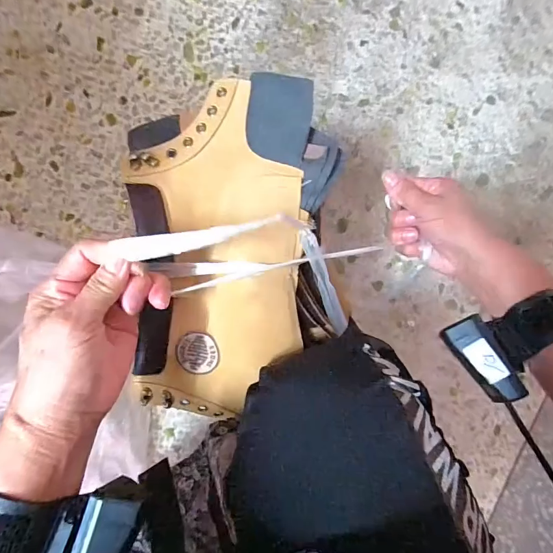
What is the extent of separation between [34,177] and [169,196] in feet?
1.053

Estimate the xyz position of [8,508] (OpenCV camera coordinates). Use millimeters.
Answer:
(-143, 124, 193)

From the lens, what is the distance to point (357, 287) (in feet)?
1.800

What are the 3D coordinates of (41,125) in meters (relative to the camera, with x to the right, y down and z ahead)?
(-0.324, -0.208, 0.497)

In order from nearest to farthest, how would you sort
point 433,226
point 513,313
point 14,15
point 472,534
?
point 472,534, point 513,313, point 433,226, point 14,15

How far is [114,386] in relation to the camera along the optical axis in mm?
243

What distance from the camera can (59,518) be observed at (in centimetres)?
20.7

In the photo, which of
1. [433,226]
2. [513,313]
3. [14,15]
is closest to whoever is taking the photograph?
[513,313]

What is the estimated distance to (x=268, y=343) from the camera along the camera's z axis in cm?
29.8

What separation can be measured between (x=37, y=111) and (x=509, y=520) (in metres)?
0.955

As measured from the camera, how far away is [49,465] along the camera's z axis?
0.206 metres

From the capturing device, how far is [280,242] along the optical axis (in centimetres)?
29.1

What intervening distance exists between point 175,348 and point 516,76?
1.965 ft

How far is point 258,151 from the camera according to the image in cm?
29.6

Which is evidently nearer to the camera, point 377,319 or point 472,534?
point 472,534

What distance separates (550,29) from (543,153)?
17.5cm

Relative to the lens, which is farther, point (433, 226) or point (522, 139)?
point (522, 139)

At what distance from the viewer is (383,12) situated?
51.1 centimetres

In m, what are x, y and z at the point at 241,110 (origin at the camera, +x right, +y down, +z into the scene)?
(-0.029, -0.140, 0.303)

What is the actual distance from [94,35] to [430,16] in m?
0.470

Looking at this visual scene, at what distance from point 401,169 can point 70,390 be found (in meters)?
0.498

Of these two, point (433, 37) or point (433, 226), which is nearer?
point (433, 226)

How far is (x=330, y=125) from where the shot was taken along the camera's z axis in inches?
20.58
